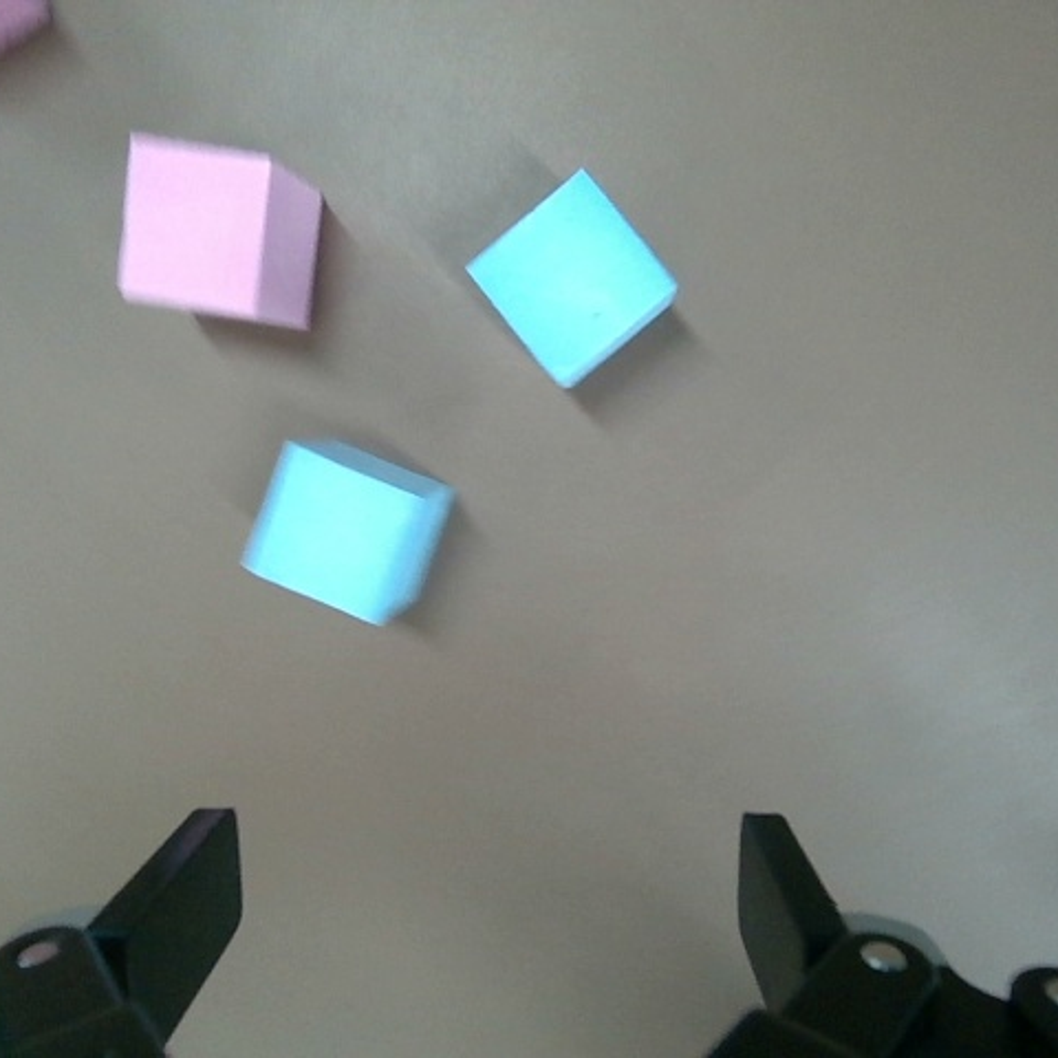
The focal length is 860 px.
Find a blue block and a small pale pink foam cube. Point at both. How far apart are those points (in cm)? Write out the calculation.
Blue block: at (571, 276), depth ≈ 33.8 cm
Small pale pink foam cube: at (219, 221), depth ≈ 34.6 cm
Gap in the image plane ≈ 14.6 cm
Depth gap = 34.6 - 33.8 = 0.8 cm
Straight-line distance = √(gap in the image plane² + depth gap²) = √(14.6² + 0.8²) = 14.6 cm
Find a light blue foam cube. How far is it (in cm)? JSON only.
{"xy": [347, 530], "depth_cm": 36.0}
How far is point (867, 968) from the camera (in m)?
0.102
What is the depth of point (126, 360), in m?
0.420
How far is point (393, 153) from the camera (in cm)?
39.5
